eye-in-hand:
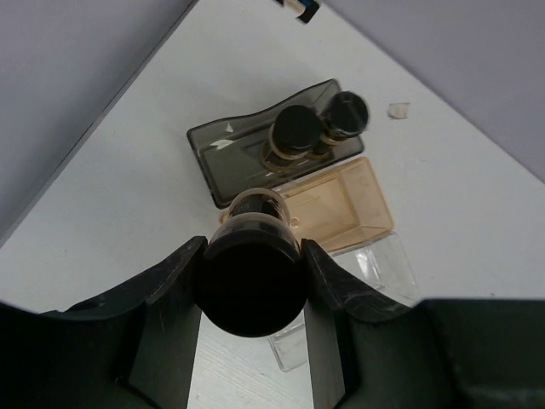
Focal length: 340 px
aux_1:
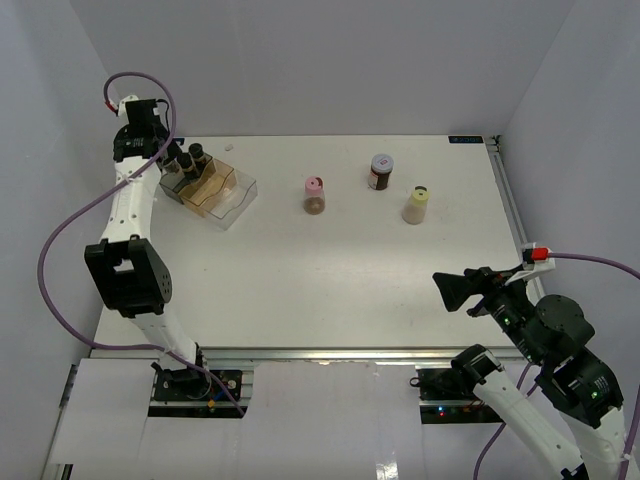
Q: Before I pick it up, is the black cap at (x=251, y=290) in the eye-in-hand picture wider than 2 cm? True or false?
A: true
